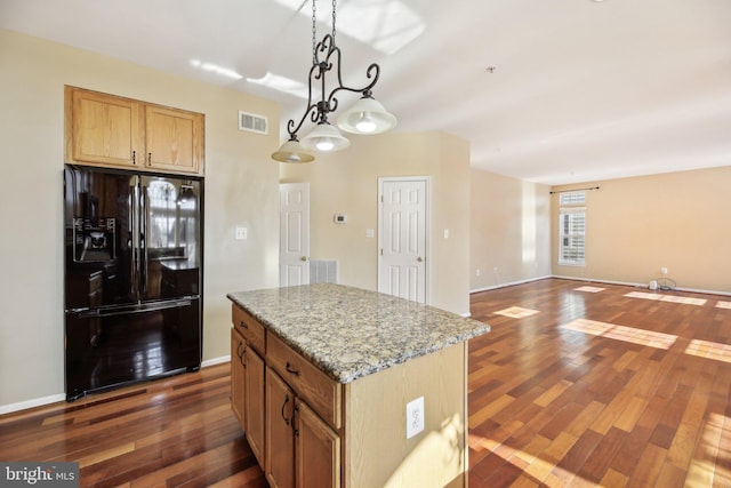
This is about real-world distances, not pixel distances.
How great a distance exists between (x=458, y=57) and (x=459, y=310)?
3270 millimetres

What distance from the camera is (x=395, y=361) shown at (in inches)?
37.4

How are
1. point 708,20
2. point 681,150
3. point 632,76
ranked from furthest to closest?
1. point 681,150
2. point 632,76
3. point 708,20

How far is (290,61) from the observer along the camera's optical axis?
260 cm

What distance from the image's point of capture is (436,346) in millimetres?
1063

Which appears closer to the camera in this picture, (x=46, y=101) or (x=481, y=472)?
(x=481, y=472)

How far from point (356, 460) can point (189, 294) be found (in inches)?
95.1

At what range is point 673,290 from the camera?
22.0 feet

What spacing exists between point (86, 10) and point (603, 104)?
4.55 m

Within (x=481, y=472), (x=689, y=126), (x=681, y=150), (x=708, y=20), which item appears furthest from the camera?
(x=681, y=150)

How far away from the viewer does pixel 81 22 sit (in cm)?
212

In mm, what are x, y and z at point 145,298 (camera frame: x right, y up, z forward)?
(-1797, -448, 2568)

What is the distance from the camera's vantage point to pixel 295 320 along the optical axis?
1.35m

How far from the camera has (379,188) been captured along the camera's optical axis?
4324 millimetres

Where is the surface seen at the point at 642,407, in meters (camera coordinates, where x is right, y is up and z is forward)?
(1.98, -1.17, 2.25)

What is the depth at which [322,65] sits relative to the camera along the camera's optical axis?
5.23ft

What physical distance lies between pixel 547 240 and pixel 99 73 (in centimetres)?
965

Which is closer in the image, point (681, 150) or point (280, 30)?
point (280, 30)

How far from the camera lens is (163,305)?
2.65 metres

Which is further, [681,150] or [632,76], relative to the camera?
[681,150]

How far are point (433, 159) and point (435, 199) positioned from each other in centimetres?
54

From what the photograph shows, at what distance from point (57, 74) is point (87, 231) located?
118 cm

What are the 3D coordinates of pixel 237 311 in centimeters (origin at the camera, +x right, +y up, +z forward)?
(-76, -40, 187)
